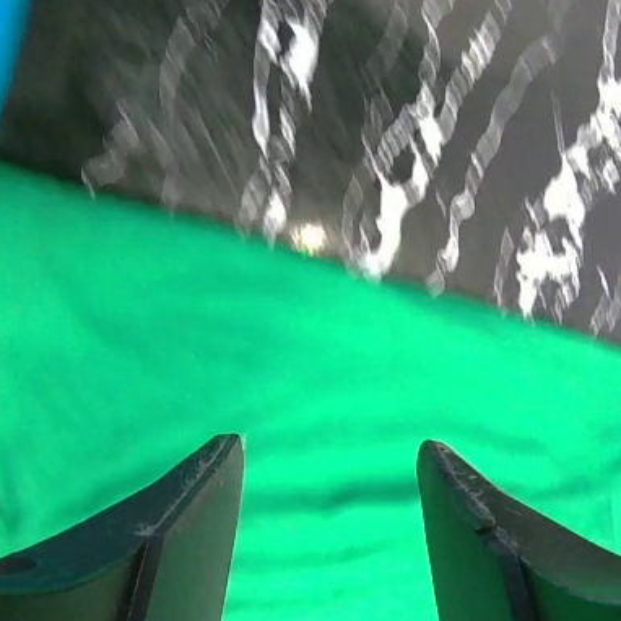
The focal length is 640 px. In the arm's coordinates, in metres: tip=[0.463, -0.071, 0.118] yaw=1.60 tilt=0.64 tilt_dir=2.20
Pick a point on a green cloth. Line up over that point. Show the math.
Green cloth: pixel (124, 332)
Spot straight below the gripper: (181, 298)
Gap right in the picture ≈ -0.021 m
Gap up in the picture ≈ -0.008 m
Picture right, in the arm's axes = (cos(yaw), sin(yaw)) = (cos(1.60), sin(1.60)) = (-0.029, 1.000)
Picture up, in the arm's axes = (-sin(yaw), cos(yaw)) = (-1.000, -0.029)
Move = gap right * picture right + gap up * picture up = -0.021 * (-0.029, 1.000) + (-0.008) * (-1.000, -0.029) = (0.009, -0.021) m
Target = tip + move = (0.463, -0.071) + (0.009, -0.021) = (0.472, -0.092) m
Distance to move = sqrt(0.009^2 + (-0.021)^2) = 0.023 m
Lined up to begin with (within 0.02 m)? 0.023 >= 0.02, so no
